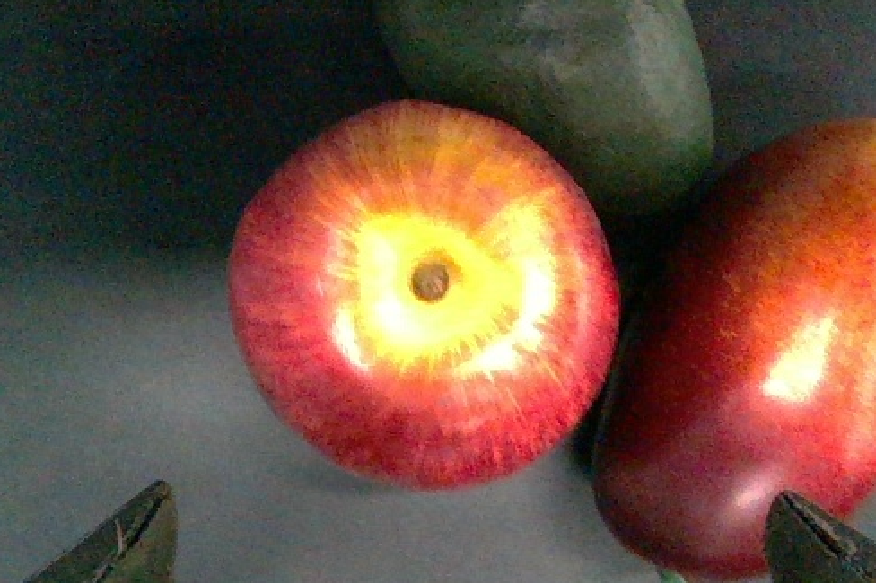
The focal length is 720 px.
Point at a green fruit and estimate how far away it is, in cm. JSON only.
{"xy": [544, 42], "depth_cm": 13.7}
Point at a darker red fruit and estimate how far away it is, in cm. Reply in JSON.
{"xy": [781, 347], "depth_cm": 14.2}
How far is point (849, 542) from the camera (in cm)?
8.5
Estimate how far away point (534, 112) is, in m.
0.142
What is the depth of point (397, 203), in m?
0.116
